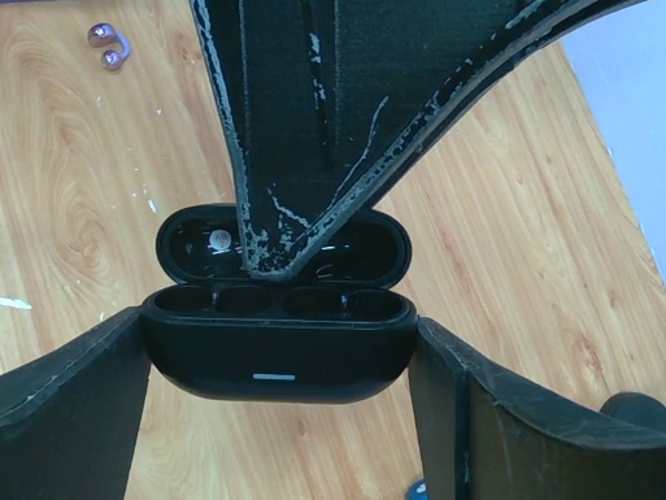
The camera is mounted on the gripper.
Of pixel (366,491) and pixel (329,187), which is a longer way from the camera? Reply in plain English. Pixel (366,491) sits farther back.
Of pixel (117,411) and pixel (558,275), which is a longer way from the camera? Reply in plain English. Pixel (558,275) sits farther back.
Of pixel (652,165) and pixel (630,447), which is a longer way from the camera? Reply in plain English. Pixel (652,165) sits farther back.
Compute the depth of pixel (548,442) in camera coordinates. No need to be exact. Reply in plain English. 7cm, roughly.
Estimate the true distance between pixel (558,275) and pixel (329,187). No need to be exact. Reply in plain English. I get 46cm.
